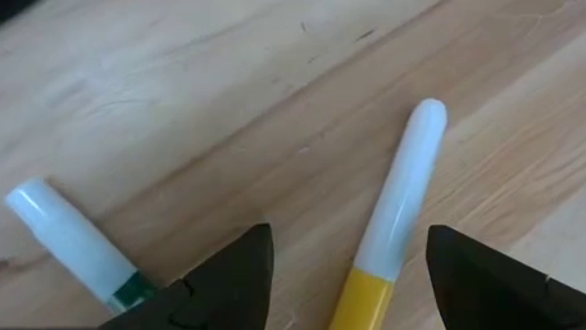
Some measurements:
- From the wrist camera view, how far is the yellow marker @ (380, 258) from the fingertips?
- The gap is 0.3 inches.
